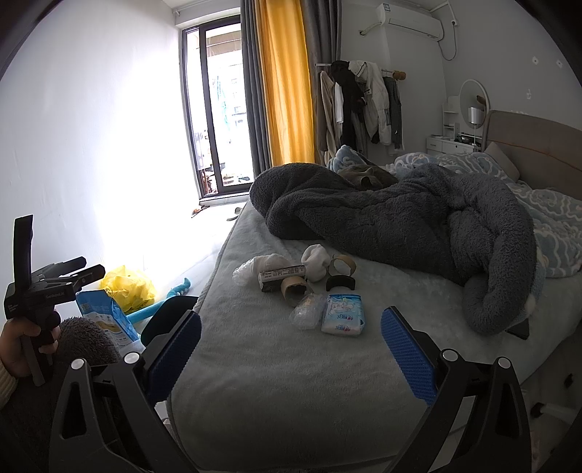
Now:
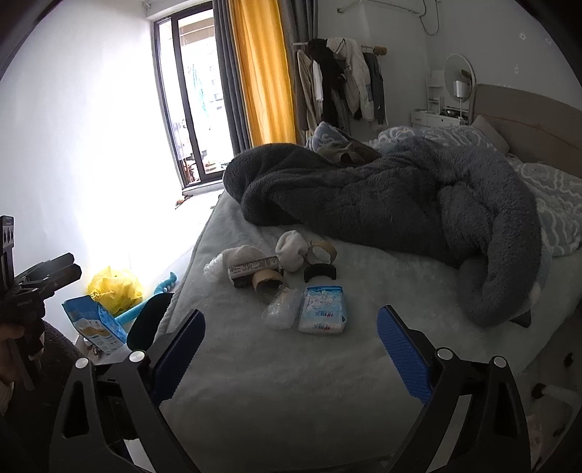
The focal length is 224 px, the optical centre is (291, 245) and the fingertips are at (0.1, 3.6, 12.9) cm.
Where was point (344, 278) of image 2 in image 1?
[362, 289]
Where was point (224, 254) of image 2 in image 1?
[255, 260]
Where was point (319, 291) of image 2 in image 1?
[341, 298]
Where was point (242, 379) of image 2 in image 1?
[268, 371]
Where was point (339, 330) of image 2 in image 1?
[358, 332]
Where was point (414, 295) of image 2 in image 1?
[423, 308]
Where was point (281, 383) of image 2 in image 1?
[305, 376]
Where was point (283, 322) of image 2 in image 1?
[309, 323]
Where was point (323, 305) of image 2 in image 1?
[344, 310]
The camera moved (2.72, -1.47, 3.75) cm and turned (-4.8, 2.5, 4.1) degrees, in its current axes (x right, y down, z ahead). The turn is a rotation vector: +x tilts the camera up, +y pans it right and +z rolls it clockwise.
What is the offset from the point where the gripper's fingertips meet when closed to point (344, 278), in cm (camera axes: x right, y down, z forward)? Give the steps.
Match in image 1: (362, 289)
Lens distortion: too large to triangulate
Depth ≈ 34.4 cm
Right of the camera ≈ 8.5 cm
Down from the camera ≈ 5.2 cm
From the fingertips = (right, down, depth) - fingertips = (8.5, 5.2, 34.4) - (0.1, 3.6, 12.9) = (8.4, 1.6, 21.5) cm
Between the fingers? no
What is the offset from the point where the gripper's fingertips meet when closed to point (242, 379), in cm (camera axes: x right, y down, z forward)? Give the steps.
Match in image 1: (268, 371)
Lens distortion: too large to triangulate
Depth ≈ 21.5 cm
Right of the camera ≈ -5.5 cm
Down from the camera ≈ 15.0 cm
From the fingertips = (right, down, depth) - fingertips = (-5.5, 15.0, 21.5) - (0.1, 3.6, 12.9) = (-5.6, 11.4, 8.6) cm
Between the fingers? no
